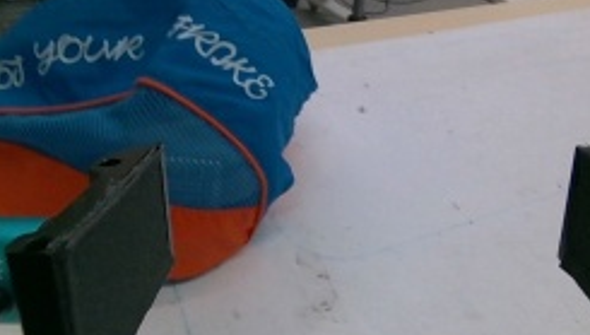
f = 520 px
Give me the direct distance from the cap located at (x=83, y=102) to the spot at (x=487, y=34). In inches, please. 13.9 in
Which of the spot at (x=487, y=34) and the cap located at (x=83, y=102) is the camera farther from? the spot at (x=487, y=34)
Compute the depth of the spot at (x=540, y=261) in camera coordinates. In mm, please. 240 mm
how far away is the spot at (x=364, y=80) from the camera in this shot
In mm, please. 374 mm
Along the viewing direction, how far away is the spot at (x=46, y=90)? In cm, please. 22.6 cm
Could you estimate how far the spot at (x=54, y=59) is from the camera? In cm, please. 22.5 cm
